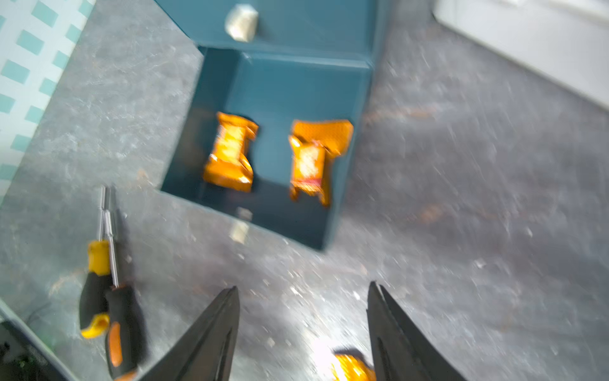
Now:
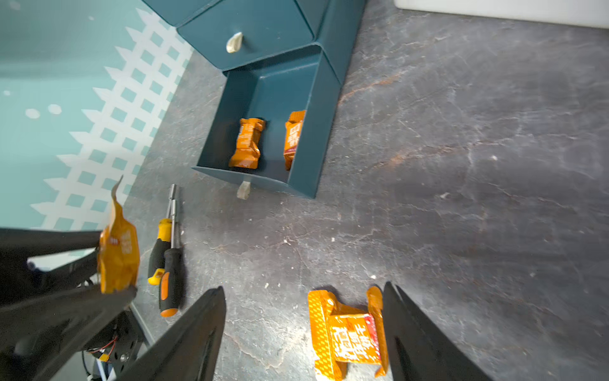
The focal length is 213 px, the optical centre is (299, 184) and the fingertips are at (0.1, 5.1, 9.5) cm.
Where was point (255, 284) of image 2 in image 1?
[255, 340]
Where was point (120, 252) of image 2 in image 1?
out of view
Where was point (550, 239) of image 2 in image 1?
[572, 321]
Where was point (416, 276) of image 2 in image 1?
[450, 346]
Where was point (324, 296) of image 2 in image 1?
[351, 364]
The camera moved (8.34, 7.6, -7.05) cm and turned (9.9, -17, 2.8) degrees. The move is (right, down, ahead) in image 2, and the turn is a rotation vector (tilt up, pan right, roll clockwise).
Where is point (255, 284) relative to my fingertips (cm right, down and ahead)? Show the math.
Match in image 1: (255, 340)
Lens distortion: small
Without the rotation = (255, 340) rotated by (-9.9, 17, -2.8) degrees = (327, 403)
Parallax in y = 403 - 284 = 119 px
Pixels from centre = 403 - 184 = 219 px
Depth = (focal length * move down - pixels from centre * move ahead) / parallax = (213 * 7.6 - 219 * (-7.05)) / 119 = (1618.8 - (-1543.95)) / 119 = 3162.75 / 119 = 26.6 cm
Right of the camera ≈ -5.5 cm
Down from the camera ≈ 11.7 cm
Offset = (right, down, depth) - fingertips = (-5.5, 11.7, 26.6) - (0.1, 5.1, 9.5) = (-5.6, 6.6, 17.1) cm
Would the fingertips close on that exact spot? no
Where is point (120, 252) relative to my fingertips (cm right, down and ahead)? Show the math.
Match in image 1: out of view, so can't triangulate
Depth by eye ≈ 14.5 cm
Right of the camera ≈ -12.2 cm
Down from the camera ≈ 4.4 cm
Offset = (right, down, depth) - fingertips = (-12.2, 4.4, 14.5) - (0.1, 5.1, 9.5) = (-12.3, -0.7, 5.0) cm
Would the fingertips close on that exact spot? no
